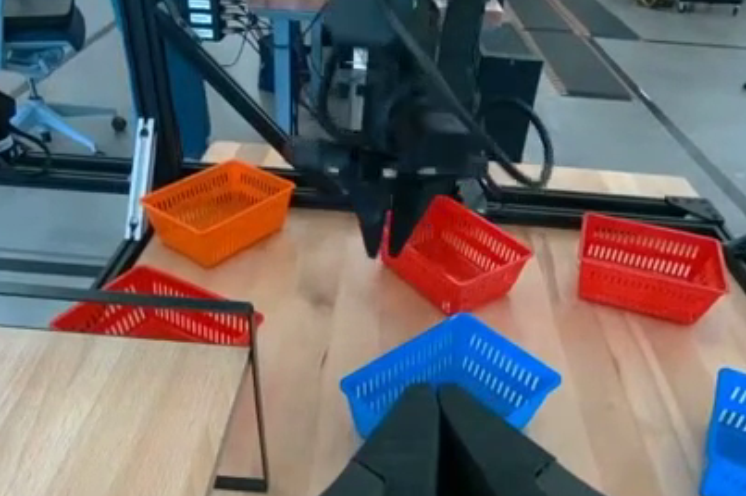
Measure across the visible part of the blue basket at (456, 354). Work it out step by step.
Physical span ≈ 17.2 cm
Opposite edges: (342, 379), (547, 367)
Apparent span = √((547 - 342)² + (379 - 367)²) = 205 px
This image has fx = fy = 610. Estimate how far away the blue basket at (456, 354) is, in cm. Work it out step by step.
Distance = focal length × physical span / apparent span = 610 × 17.2 / 205 = 51.2 cm
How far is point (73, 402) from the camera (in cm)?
33.1
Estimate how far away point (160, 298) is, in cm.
35.1
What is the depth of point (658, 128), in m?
3.151
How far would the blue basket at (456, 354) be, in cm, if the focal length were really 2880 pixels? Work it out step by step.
Distance = focal length × physical span / apparent span = 2880 × 17.2 / 205 = 241.6 cm
